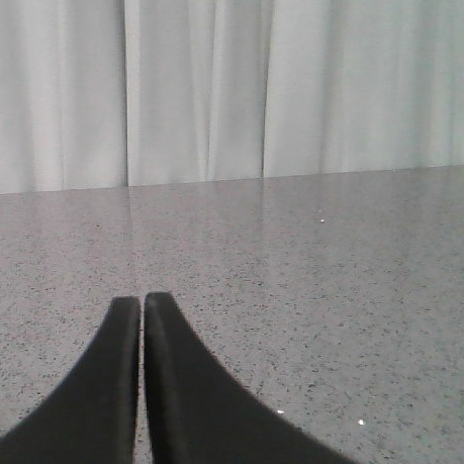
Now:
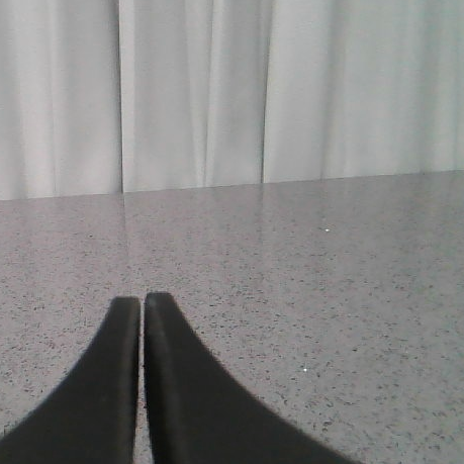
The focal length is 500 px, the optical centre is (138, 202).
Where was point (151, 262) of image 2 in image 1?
[154, 249]
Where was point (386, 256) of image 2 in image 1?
[377, 243]
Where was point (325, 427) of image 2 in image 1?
[309, 388]
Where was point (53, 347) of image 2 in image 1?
[63, 322]
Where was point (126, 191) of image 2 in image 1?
[131, 185]
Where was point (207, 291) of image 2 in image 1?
[207, 274]
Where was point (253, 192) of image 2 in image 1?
[253, 186]
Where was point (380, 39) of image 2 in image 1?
[377, 39]
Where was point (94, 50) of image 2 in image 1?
[101, 49]
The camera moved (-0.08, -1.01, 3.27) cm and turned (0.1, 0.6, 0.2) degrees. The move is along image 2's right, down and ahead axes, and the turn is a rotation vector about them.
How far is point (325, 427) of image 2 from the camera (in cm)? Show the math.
Match in image 1: (309, 388)
Lens distortion: small
Without the rotation = (309, 388) rotated by (-0.1, -0.6, -0.2) degrees = (304, 388)
Parallax in y = 388 − 427 = -39 px
Pixels from centre = 388 − 202 = 186 px
Depth = (focal length × move down − pixels from centre × move ahead) ÷ parallax = (500 × (-1.01) − 186 × 3.27) ÷ (-39) = (-505 − 608.22) ÷ (-39) = -1113.22 ÷ (-39) = 28.5 cm
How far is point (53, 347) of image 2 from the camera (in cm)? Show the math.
Match in image 1: (63, 322)
Lens distortion: small
Without the rotation = (63, 322) rotated by (-0.1, -0.6, -0.2) degrees = (58, 323)
Parallax in y = 323 − 347 = -24 px
Pixels from centre = 323 − 202 = 121 px
Depth = (focal length × move down − pixels from centre × move ahead) ÷ parallax = (500 × (-1.01) − 121 × 3.27) ÷ (-24) = (-505 − 395.67) ÷ (-24) = -900.67 ÷ (-24) = 37.5 cm
